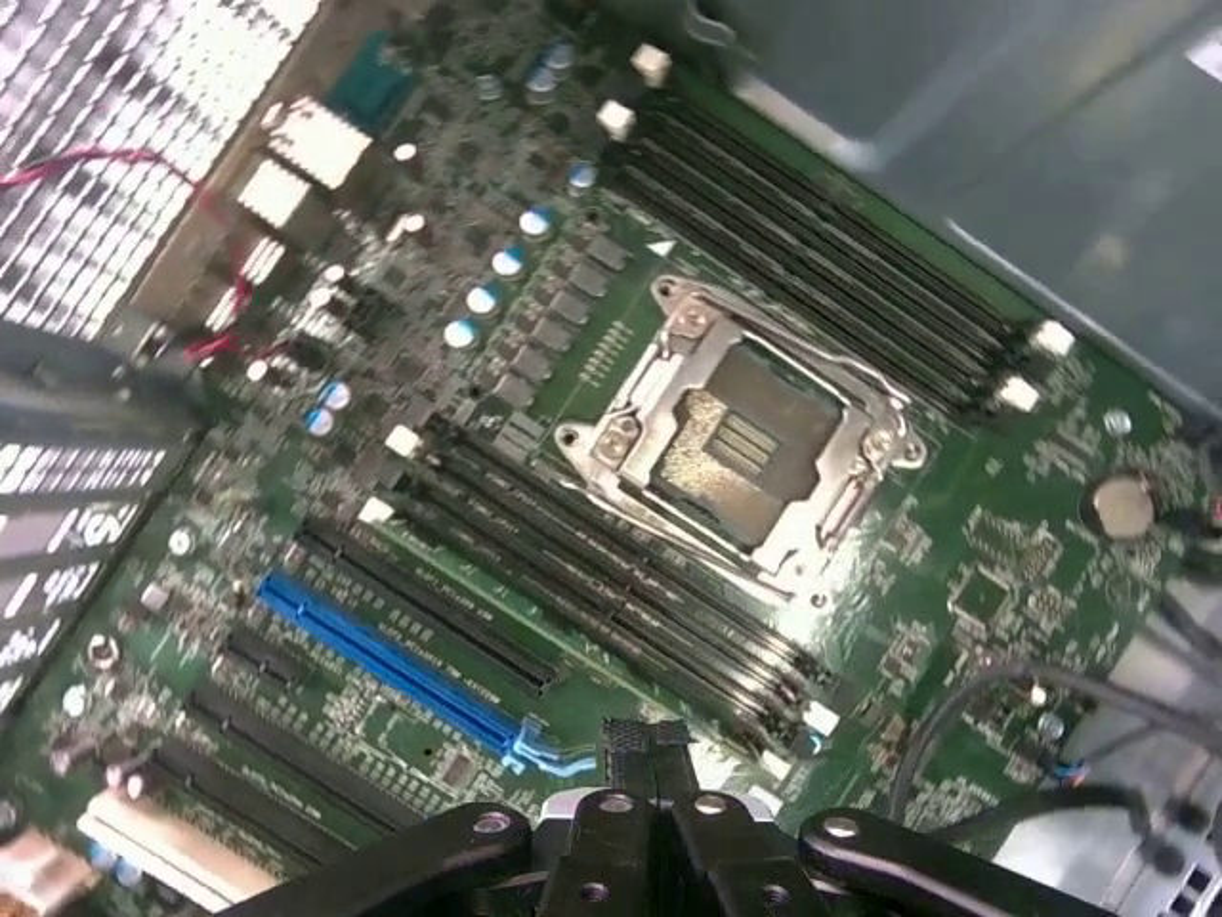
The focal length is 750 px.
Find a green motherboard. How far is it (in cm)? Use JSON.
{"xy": [426, 501], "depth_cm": 22.9}
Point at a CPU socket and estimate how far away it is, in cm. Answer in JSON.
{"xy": [745, 444], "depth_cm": 23.8}
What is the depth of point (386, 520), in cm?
21.9
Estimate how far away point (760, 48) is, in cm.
21.8
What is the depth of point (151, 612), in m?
0.232
